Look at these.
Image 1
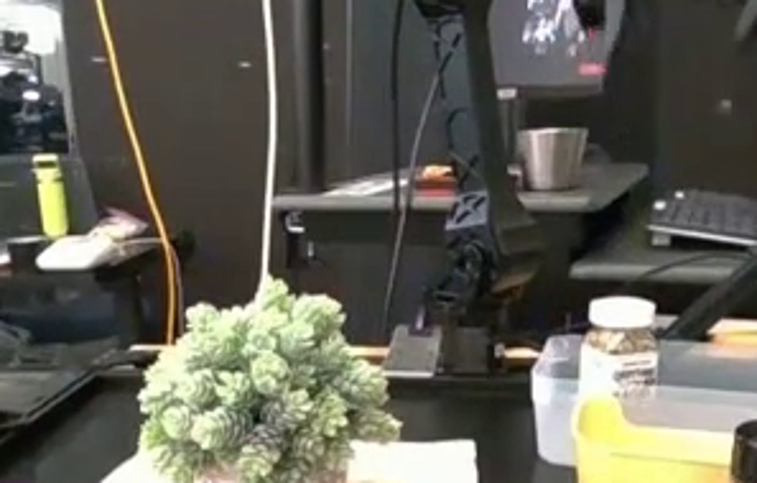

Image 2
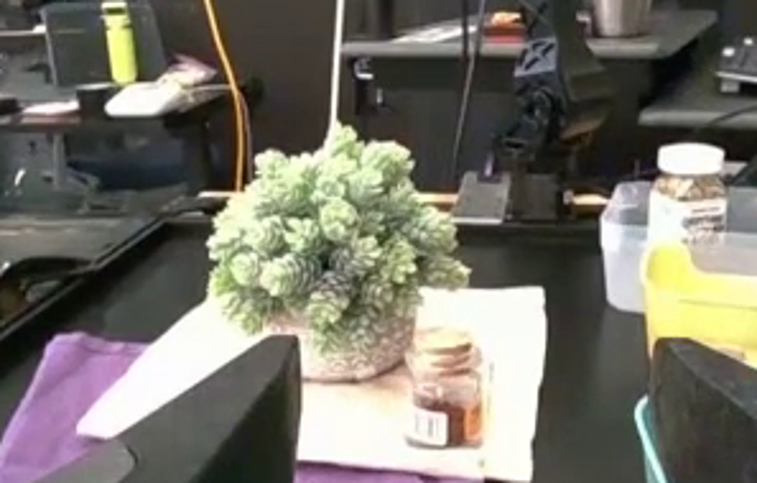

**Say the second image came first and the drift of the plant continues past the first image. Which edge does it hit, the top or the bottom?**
the bottom

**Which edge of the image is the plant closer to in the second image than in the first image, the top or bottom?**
top

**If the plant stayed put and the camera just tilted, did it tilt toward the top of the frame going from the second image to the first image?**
yes

